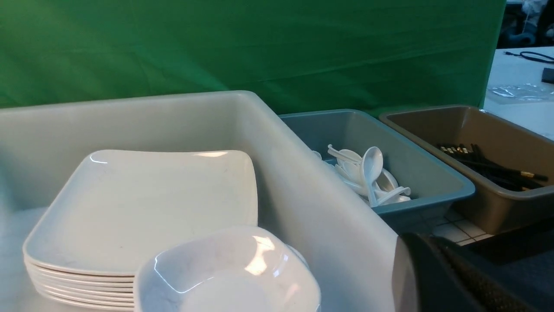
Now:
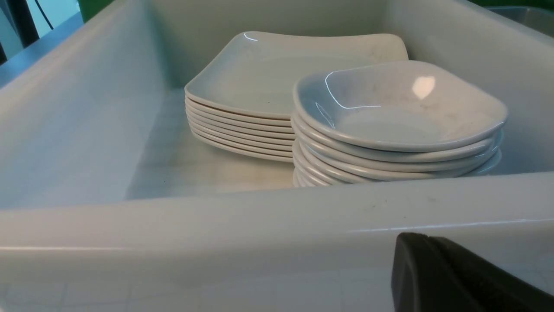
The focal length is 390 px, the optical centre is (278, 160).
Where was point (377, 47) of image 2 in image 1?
[230, 164]
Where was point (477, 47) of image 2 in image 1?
[306, 187]
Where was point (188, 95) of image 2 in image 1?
[28, 259]
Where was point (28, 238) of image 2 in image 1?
out of view
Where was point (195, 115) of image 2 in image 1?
[38, 277]
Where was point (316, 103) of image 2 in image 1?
[158, 291]
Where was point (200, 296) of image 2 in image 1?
out of view
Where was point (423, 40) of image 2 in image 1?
[268, 161]
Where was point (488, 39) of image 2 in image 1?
[313, 184]
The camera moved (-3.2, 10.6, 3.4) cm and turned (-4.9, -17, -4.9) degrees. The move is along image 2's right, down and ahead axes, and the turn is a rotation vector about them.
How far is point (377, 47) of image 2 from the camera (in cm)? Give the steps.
Same point in image 1: (230, 164)
Lens distortion: small
Without the rotation = (230, 164) rotated by (4.9, 17, 4.9) degrees = (348, 131)
Parallax in y = 131 - 47 = 84 px
Pixels from centre = 131 - 160 = -29 px
Depth = (focal length * move down - pixels from centre * move ahead) / parallax = (390 * 10.6 - (-29) * 3.4) / 84 = (4134 - (-98.6)) / 84 = 4232.6 / 84 = 50.4 cm
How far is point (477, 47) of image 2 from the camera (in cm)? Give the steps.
Same point in image 1: (306, 187)
Lens distortion: small
Without the rotation = (306, 187) rotated by (4.9, 17, 4.9) degrees = (427, 162)
Parallax in y = 162 - 47 = 115 px
Pixels from centre = 162 - 160 = 2 px
Depth = (focal length * move down - pixels from centre * move ahead) / parallax = (390 * 10.6 - 2 * 3.4) / 115 = (4134 - 6.8) / 115 = 4127.2 / 115 = 35.9 cm
